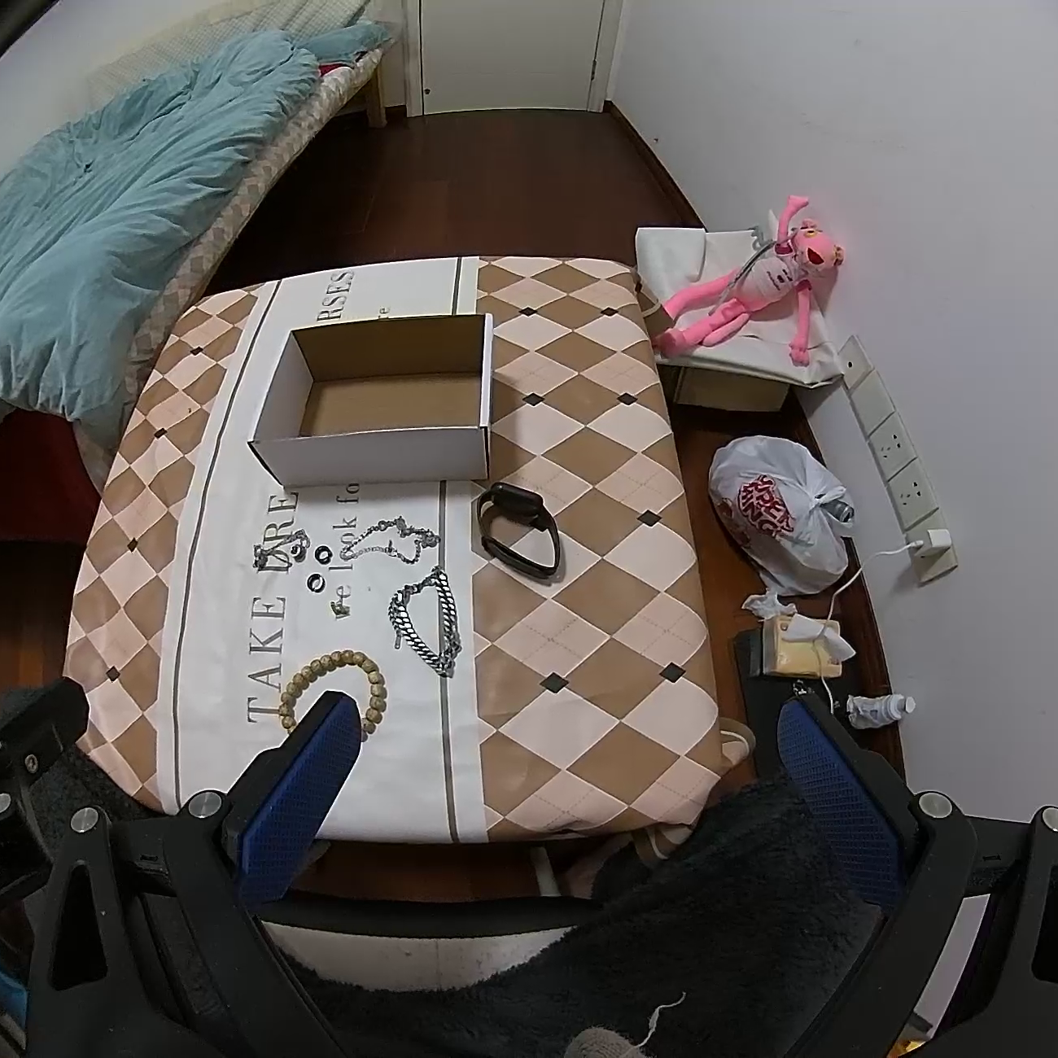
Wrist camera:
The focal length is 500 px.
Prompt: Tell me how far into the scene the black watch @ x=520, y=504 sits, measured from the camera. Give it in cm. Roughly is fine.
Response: 36 cm

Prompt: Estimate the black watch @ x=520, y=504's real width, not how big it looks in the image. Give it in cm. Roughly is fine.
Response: 7 cm

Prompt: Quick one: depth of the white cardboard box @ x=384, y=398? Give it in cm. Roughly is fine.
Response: 41 cm

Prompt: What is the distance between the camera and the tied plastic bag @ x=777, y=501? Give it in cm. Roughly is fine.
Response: 72 cm

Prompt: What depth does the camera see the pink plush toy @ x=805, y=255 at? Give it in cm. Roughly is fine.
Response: 68 cm

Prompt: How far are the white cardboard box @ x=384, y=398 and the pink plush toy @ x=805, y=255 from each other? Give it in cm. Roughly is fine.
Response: 74 cm

